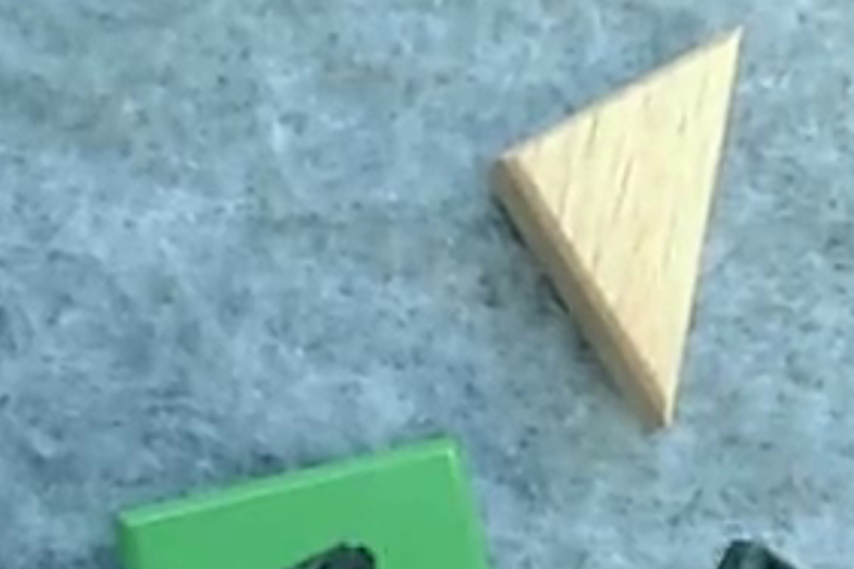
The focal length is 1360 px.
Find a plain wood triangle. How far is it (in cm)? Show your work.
Location: (637, 210)
Edges: (494, 190), (706, 229)
Size in the image = sqrt((706 - 494)^2 + (229 - 190)^2) = 216 px
True size ≈ 2.4 cm
Depth = focal length * true size / size in the image = 1360 * 2.4 / 216 = 15.1 cm
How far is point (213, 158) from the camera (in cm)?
15.1
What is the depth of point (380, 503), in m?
0.138
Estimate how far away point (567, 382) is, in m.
0.154
